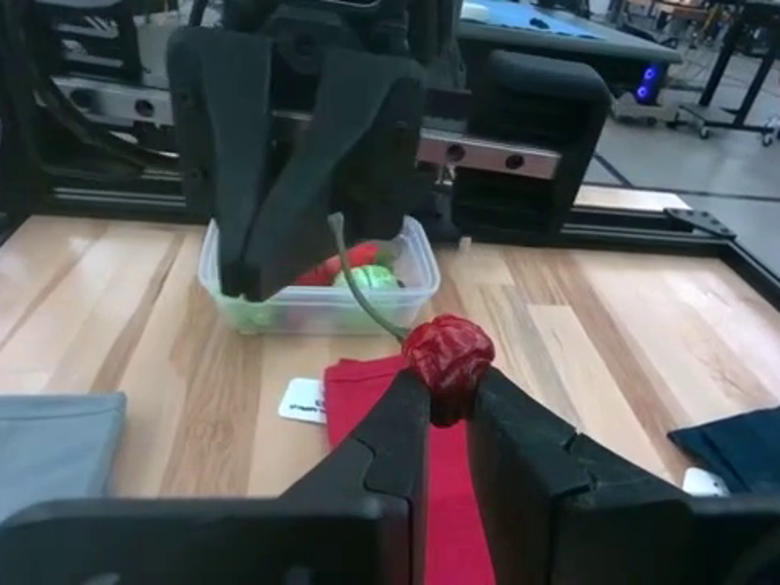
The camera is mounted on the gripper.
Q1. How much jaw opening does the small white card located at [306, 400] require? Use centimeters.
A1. approximately 2.6 centimeters

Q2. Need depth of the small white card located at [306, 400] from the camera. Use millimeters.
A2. approximately 346 millimeters

